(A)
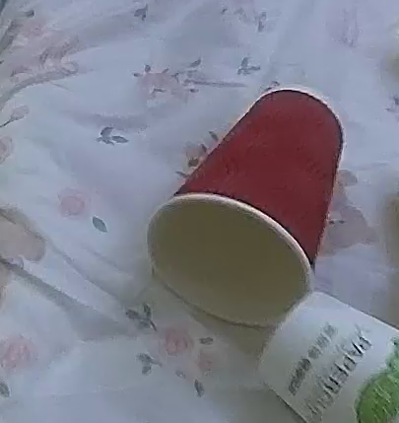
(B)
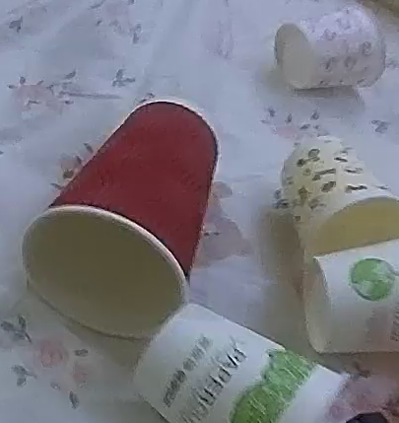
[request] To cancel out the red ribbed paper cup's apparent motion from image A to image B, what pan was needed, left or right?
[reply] Left.
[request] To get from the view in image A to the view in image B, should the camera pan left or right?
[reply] Right.
